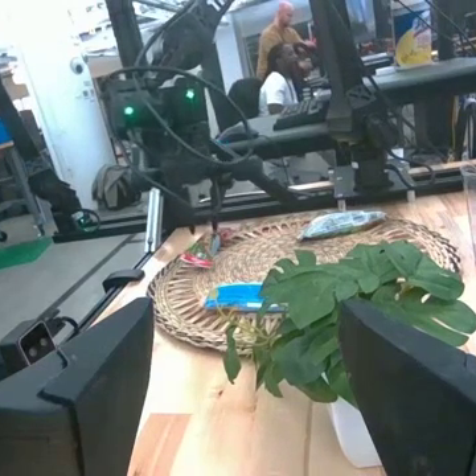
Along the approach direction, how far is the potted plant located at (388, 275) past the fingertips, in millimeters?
Roughly 118 millimetres
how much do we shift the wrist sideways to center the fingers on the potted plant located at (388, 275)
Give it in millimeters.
Right by 88 millimetres
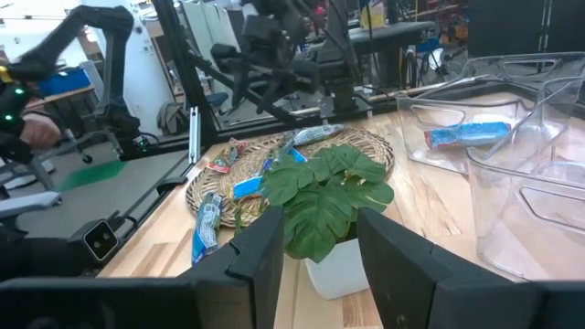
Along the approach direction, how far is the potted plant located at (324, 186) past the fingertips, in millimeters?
Roughly 101 millimetres
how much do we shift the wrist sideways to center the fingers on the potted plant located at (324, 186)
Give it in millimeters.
Right by 11 millimetres
